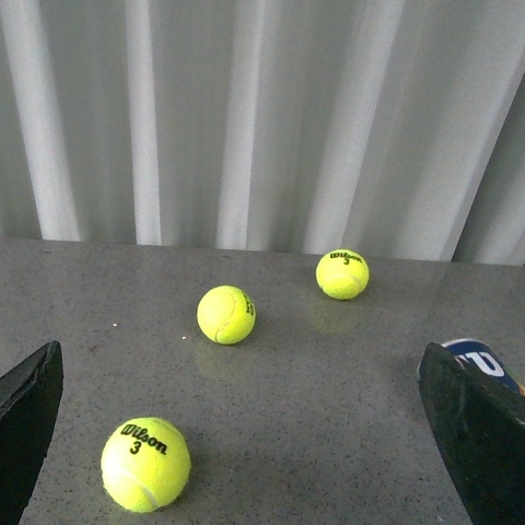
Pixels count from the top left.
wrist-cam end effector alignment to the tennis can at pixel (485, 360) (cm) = 25.3 to the right and 19.9 down
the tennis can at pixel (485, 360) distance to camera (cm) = 39.3
